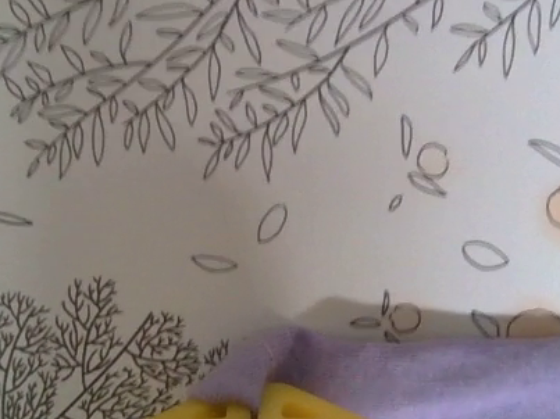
<question>From where this photo was taken, how far away is the surface at x=448, y=114?</question>
<answer>0.097 metres</answer>
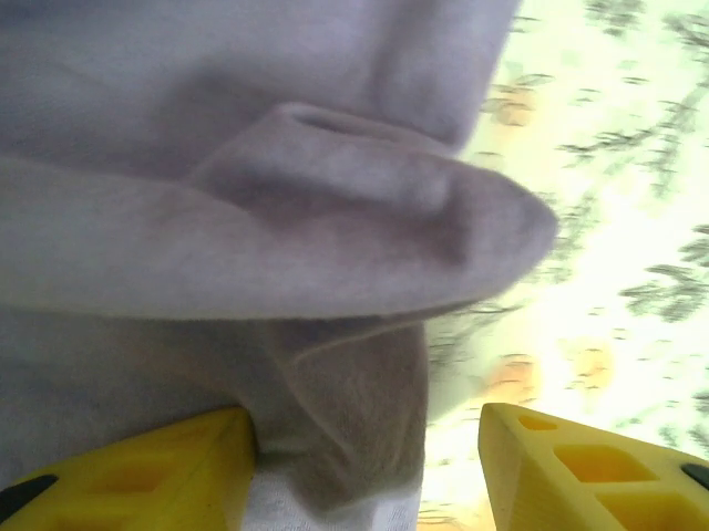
<question>From where this photo was taken, how far away is the purple t-shirt located at x=277, y=221?</question>
<answer>0.077 metres</answer>
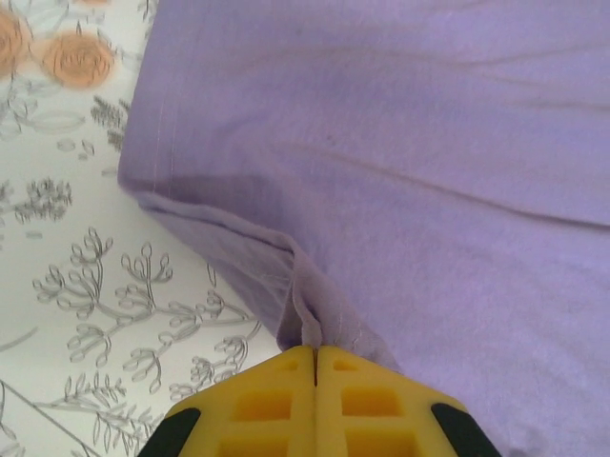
<question>From where this photo was taken, how far away is the surface at x=234, y=90?</question>
<answer>0.174 metres</answer>
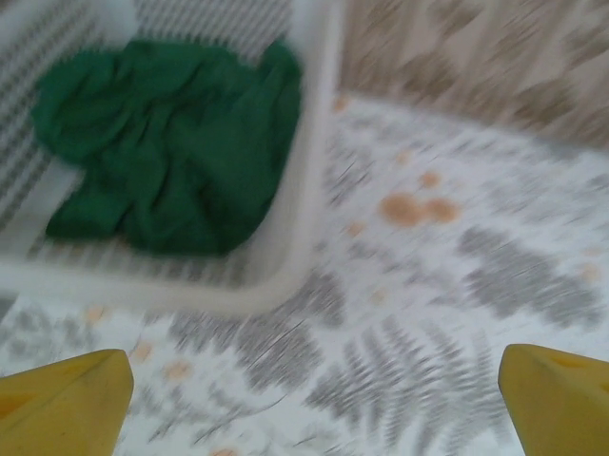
<question>From where this photo was taken, how far away is the white basket located at x=306, y=180?</question>
<answer>0.216 metres</answer>
